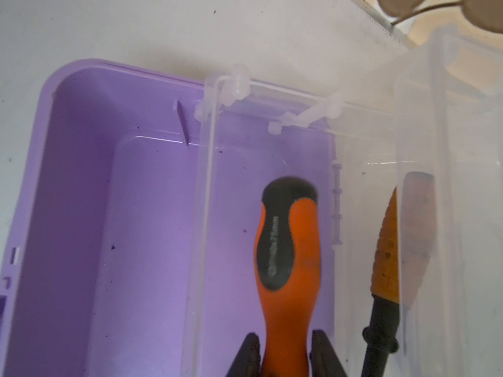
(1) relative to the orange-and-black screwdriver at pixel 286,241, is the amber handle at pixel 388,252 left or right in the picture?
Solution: Right.
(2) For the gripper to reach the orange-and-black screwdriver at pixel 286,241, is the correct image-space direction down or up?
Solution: Up.
